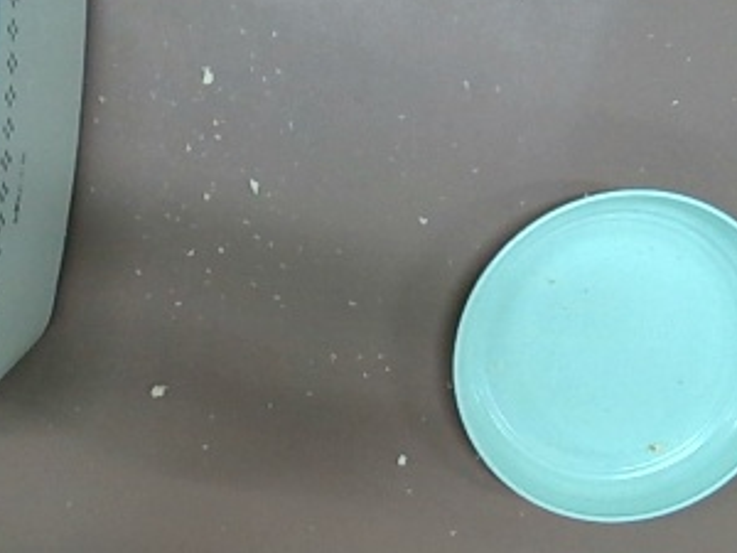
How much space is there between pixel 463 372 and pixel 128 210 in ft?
0.698

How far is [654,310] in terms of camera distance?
1.858 ft

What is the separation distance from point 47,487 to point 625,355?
355 millimetres

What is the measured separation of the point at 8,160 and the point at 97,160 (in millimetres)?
142

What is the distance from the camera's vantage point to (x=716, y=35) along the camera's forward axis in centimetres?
53.8

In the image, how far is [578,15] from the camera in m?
0.530

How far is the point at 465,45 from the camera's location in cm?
52.9

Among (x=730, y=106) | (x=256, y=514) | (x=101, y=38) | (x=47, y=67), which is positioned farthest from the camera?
(x=256, y=514)

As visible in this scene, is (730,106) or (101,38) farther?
(730,106)

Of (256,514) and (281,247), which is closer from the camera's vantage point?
(281,247)

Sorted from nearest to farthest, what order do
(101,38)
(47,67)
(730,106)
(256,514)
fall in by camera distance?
(47,67)
(101,38)
(730,106)
(256,514)

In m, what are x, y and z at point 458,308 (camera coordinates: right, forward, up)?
(0.052, 0.563, -0.018)

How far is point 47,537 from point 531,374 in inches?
12.20

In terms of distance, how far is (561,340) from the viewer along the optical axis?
1.860ft

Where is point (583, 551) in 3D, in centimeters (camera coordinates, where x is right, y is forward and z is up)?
(13.4, 60.4, -17.1)

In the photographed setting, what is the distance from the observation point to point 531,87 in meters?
0.537

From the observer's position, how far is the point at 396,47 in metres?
0.527

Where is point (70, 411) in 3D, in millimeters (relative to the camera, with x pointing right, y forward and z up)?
(-178, 561, -80)

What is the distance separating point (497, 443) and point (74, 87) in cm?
31.3

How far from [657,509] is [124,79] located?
403mm

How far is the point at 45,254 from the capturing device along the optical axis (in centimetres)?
48.7

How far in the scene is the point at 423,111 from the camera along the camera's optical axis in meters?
0.536

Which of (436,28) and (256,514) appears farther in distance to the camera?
(256,514)
